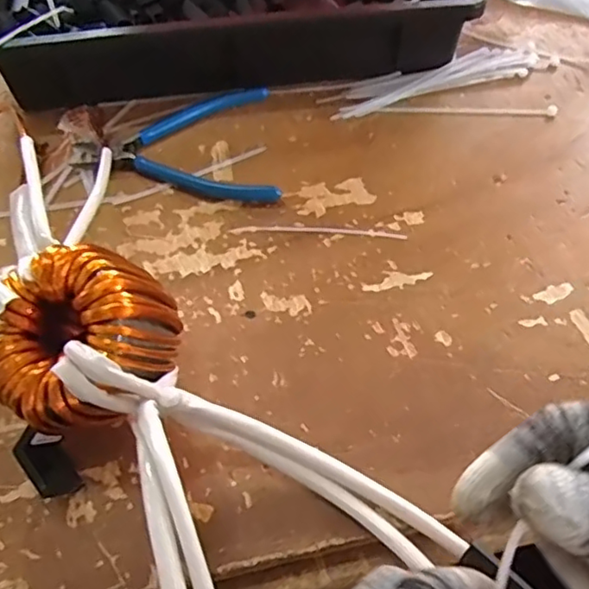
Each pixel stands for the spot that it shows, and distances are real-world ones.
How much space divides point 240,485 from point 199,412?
44 mm

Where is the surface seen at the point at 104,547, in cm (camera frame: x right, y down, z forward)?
(-8.8, 11.7, 27.8)

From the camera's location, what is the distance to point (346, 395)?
0.323 m

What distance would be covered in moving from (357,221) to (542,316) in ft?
0.420

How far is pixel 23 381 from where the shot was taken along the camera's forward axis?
0.272 m

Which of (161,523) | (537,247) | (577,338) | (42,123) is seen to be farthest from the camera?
(42,123)

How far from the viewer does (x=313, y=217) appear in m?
0.399

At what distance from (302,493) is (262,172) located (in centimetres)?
22.8

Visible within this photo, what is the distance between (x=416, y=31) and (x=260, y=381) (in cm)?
29.3

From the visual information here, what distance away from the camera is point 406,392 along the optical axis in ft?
1.058

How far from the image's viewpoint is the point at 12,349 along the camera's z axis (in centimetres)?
27.7

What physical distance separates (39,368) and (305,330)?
143mm

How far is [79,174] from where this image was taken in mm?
423

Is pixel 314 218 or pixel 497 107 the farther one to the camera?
pixel 497 107

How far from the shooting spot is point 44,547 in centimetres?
27.8

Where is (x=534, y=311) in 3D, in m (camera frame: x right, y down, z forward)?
(0.140, 0.010, 0.352)

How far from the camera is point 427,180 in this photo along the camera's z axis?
0.416 meters

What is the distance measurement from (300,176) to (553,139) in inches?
7.48

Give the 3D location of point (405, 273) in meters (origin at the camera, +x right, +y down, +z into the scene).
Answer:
(0.068, -0.013, 0.369)

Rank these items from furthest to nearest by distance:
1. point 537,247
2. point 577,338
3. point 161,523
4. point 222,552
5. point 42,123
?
1. point 42,123
2. point 537,247
3. point 577,338
4. point 222,552
5. point 161,523

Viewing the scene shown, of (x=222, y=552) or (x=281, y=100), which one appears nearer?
(x=222, y=552)

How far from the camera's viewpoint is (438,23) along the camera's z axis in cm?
44.7

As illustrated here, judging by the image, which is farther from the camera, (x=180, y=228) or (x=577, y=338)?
(x=180, y=228)
